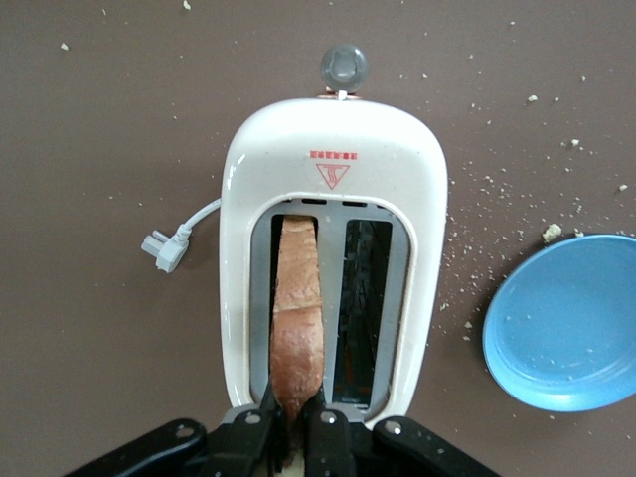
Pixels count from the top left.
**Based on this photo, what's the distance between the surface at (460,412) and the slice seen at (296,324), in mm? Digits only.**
362

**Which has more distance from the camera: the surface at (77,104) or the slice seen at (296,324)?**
surface at (77,104)

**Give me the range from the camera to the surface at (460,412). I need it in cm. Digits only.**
44.0

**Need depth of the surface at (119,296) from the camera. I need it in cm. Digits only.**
40.1

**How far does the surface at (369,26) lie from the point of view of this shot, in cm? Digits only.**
32.0

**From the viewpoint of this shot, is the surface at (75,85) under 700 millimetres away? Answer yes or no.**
Yes

